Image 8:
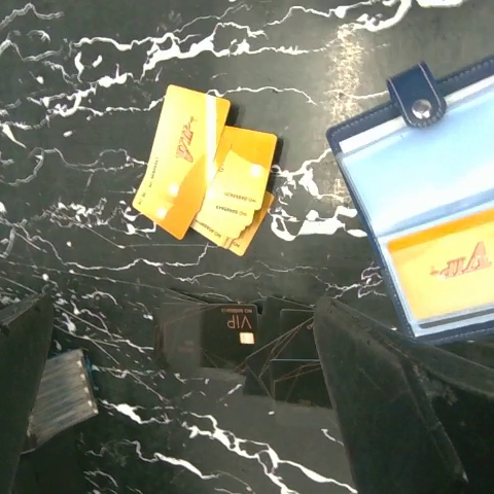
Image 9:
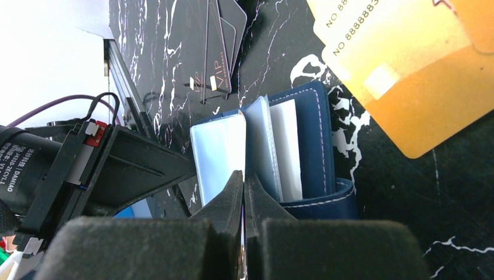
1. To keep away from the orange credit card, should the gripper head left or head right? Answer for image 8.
left
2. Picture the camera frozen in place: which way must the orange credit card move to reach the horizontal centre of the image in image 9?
left
